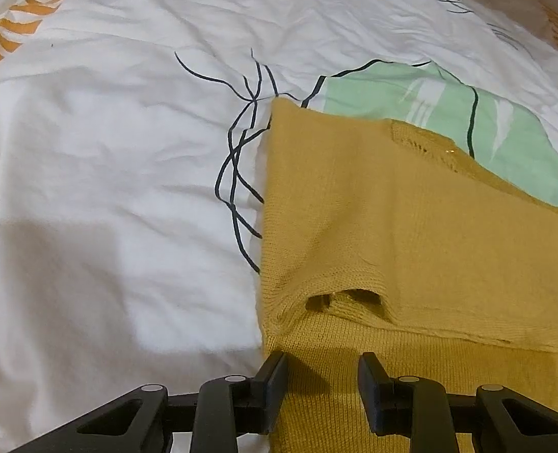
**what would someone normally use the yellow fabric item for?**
it's normally worn as clothing.

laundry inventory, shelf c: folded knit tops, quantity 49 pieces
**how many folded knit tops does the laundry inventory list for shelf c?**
it lists 49 pieces.

**Estimate the camera's range to the small mustard-yellow knitted garment at (456,252). Tell me briefly.**
Around 17.5 centimeters.

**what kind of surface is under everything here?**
a wrinkled, patterned white sheet

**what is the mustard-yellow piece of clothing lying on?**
it's lying on a white sheet with a printed pattern.

**Does the surface at (460,370) appear closer to the camera than the surface at (450,35) in this picture? Answer yes or no.**
Yes

